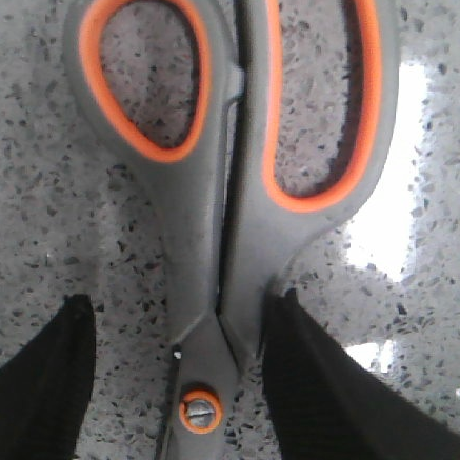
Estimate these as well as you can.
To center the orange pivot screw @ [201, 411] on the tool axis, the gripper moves 0.005 metres to the right and 0.026 metres down.
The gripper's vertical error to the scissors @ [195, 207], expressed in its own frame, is 0.022 metres up.
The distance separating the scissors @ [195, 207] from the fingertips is 0.030 metres.
